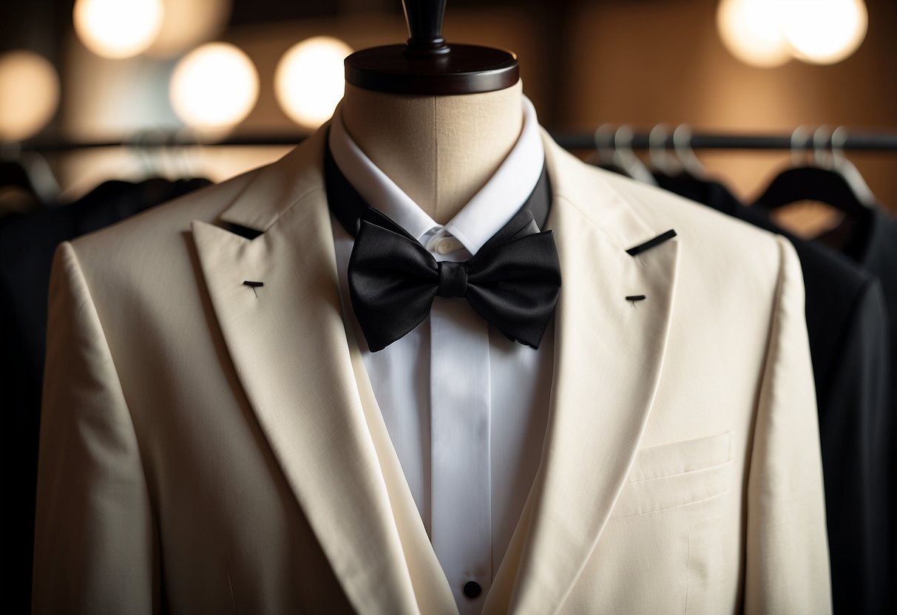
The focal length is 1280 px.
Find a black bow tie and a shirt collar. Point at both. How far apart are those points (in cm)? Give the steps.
Black bow tie: pixel (420, 278), depth ≈ 75.4 cm
Shirt collar: pixel (474, 211), depth ≈ 77.8 cm
Gap in the image plane ≈ 5.2 cm
Depth gap = 77.8 − 75.4 = 2.4 cm
Distance = √(gap in the image plane² + depth gap²) = √(5.2² + 2.4²) = 5.7 cm
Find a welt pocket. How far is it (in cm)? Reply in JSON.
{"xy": [675, 475], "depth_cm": 76.1}
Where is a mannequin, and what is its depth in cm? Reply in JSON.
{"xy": [444, 143], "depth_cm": 77.5}
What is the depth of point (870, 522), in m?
0.899
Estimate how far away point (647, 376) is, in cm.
76.1
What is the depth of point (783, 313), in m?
0.796
